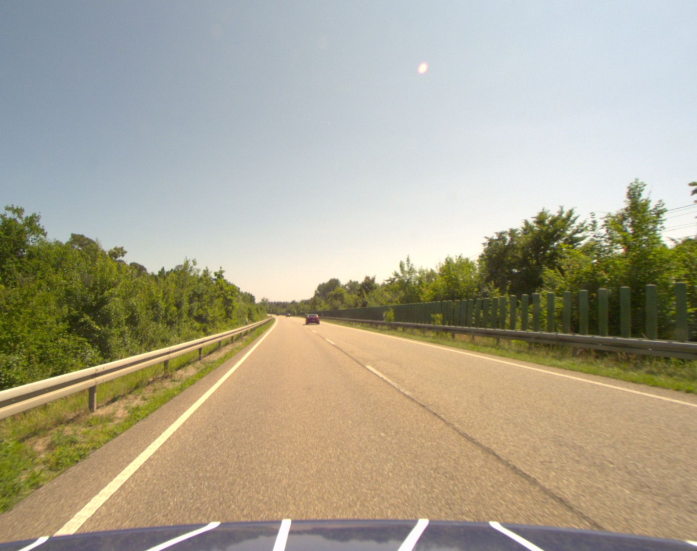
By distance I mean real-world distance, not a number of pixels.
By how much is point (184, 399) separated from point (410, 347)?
39.3ft

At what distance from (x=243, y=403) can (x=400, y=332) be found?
67.3 feet

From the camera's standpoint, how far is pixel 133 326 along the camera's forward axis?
1545 cm

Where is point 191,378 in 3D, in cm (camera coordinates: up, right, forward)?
(-290, -448, 1067)

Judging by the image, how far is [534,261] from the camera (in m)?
28.4

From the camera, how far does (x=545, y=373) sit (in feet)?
34.9

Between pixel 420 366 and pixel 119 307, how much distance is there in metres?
10.7

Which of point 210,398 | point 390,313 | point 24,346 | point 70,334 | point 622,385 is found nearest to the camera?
point 210,398

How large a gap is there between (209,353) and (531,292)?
62.0 ft

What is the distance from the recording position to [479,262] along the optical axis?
31.2 metres

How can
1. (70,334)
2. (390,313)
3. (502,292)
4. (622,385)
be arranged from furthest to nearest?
(390,313)
(502,292)
(70,334)
(622,385)

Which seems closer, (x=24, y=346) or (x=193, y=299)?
(x=24, y=346)

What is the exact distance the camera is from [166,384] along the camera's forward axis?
9.52 metres

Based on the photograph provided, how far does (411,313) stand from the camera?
2614 centimetres

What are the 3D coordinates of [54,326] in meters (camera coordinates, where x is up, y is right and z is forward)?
(-1.52, -8.93, 10.95)

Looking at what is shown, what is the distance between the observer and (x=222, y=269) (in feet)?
139

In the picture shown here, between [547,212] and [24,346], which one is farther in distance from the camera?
[547,212]

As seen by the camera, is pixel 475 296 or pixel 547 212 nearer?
pixel 475 296

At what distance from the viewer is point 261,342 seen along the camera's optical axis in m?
22.0

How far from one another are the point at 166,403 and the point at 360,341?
15.6 metres

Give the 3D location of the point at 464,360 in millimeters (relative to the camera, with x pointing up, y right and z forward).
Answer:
(-2740, 3517, 13255)

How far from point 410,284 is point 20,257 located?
4021cm

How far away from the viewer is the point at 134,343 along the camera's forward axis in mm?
14937
